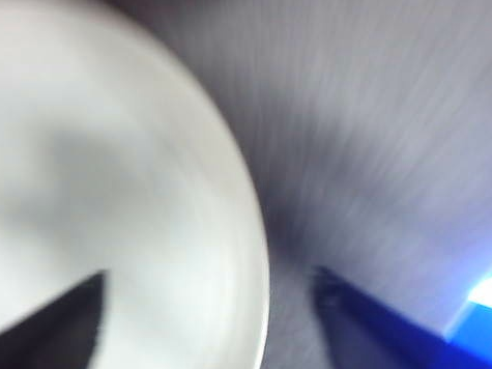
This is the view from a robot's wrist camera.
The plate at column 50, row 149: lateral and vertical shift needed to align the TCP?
6.7 cm left / 1.9 cm up
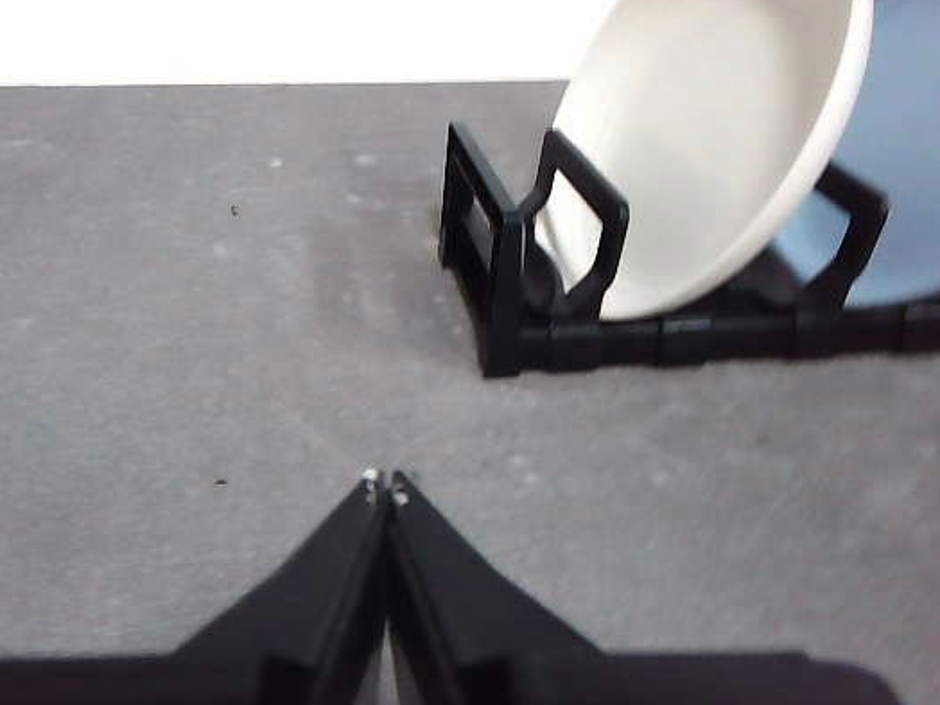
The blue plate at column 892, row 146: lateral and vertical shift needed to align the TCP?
26.1 cm right / 1.5 cm up
